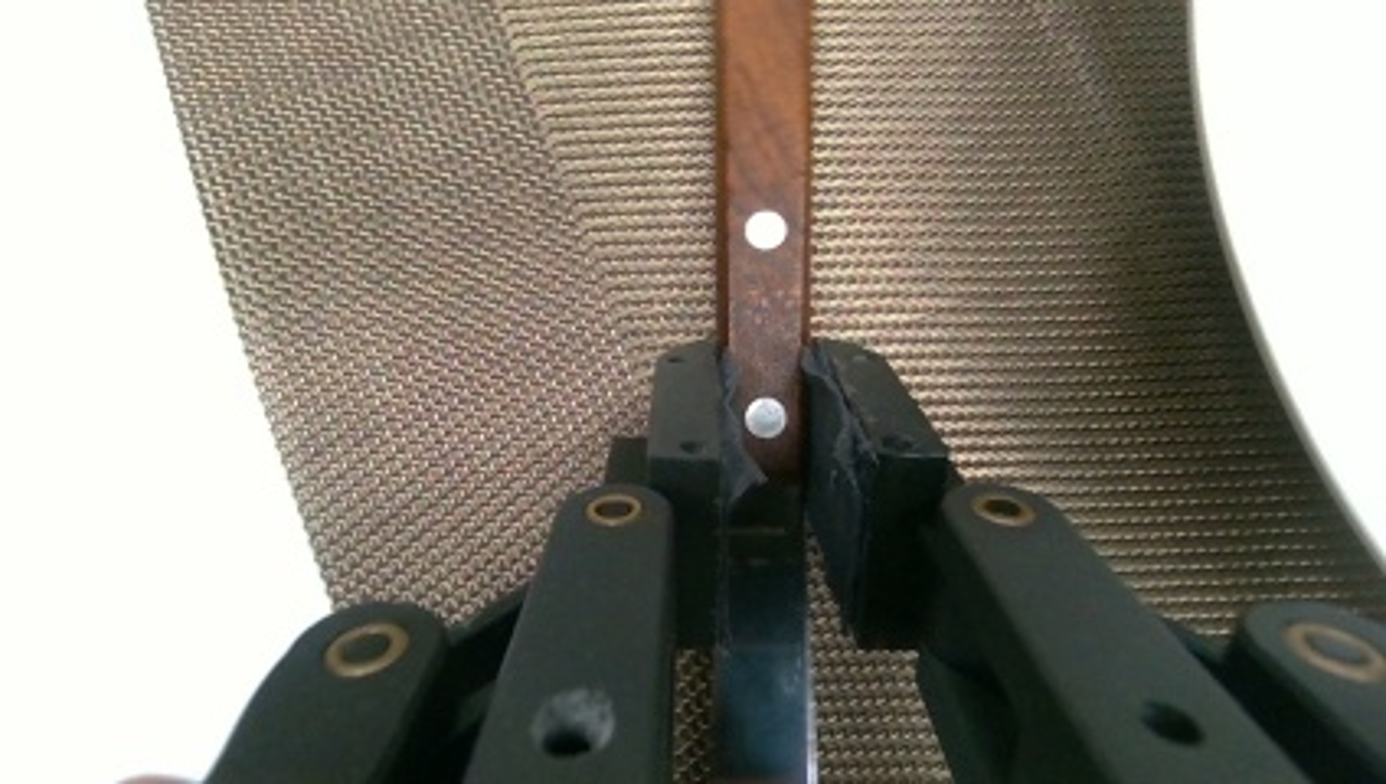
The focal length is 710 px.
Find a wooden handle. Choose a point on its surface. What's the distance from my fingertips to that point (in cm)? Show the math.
Where the fingertips would meet: pixel (755, 404), depth ≈ 11.2 cm
Wooden handle: pixel (763, 276), depth ≈ 9.5 cm
Ahead = object depth − fingertip depth = 9.5 − 11.2 = -1.7 cm
Right of the fingertips ≈ 0.0 cm
Down from the fingertips ≈ -1.8 cm
Straight-line distance = √(ahead² + right² + down²) = √((-1.7)² + 0.0² + (-1.8)²) = 2.5 cm
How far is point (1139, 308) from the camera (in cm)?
11.3
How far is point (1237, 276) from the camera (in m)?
0.078
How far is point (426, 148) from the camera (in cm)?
11.9
